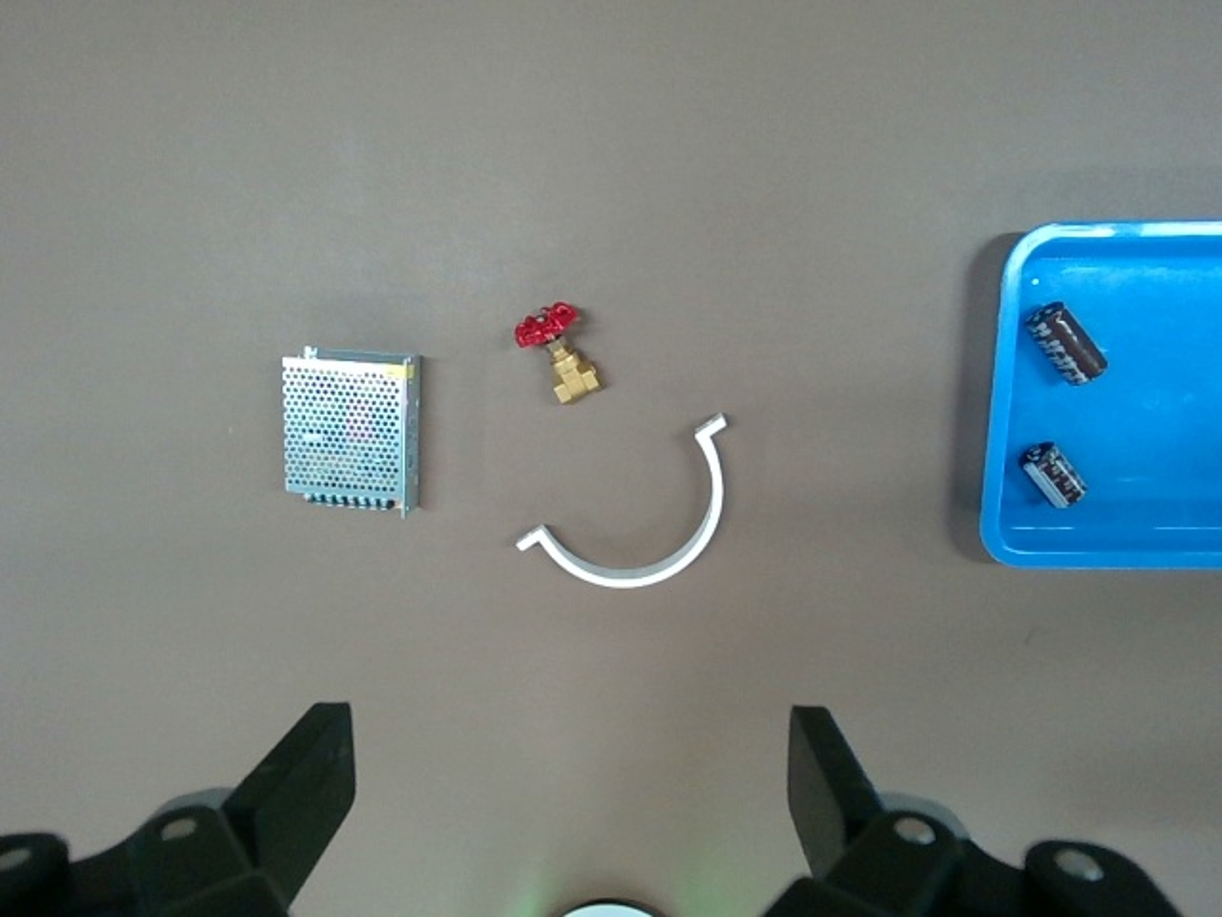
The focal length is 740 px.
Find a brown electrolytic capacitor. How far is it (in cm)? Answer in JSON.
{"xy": [1062, 339], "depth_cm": 54.7}
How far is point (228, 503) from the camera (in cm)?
64.1
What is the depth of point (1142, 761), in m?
0.645
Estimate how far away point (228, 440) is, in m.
0.630
